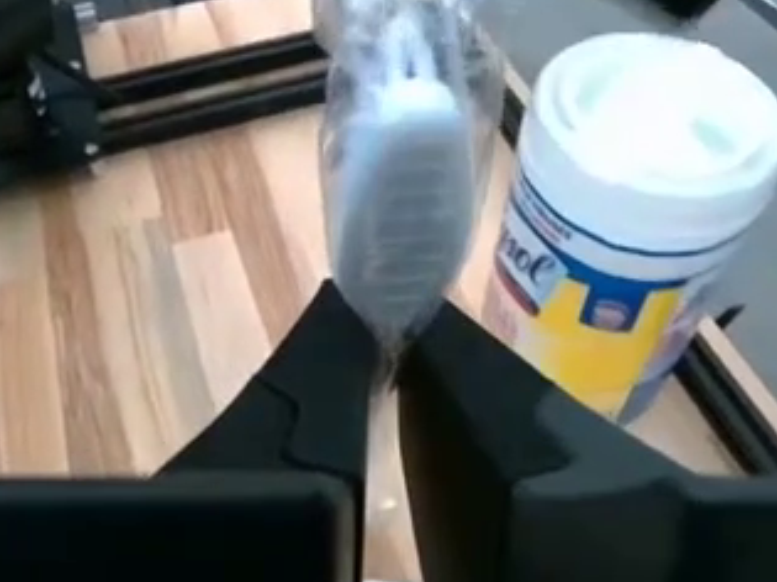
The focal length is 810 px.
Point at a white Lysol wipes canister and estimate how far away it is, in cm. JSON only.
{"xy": [657, 129], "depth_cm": 32.8}
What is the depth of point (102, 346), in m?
0.512
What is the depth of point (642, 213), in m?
0.317
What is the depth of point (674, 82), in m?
0.345
